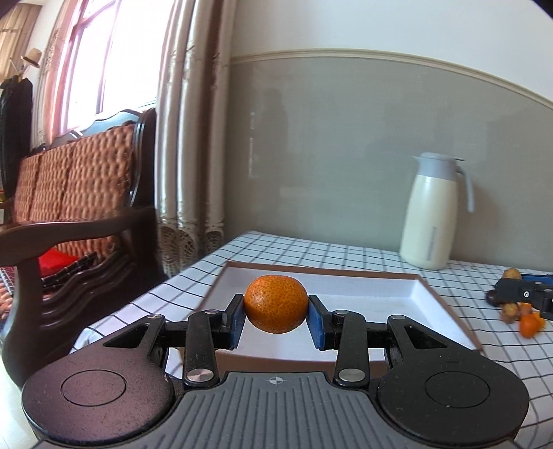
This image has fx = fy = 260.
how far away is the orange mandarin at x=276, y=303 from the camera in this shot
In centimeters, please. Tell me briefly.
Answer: Around 13.0 cm.
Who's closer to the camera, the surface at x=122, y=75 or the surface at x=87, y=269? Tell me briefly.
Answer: Going with the surface at x=87, y=269.
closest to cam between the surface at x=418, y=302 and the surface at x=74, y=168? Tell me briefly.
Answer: The surface at x=418, y=302 sits closer.
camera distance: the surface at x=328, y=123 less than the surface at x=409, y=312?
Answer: no
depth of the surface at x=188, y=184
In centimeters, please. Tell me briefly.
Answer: Roughly 68.0 cm from the viewpoint.
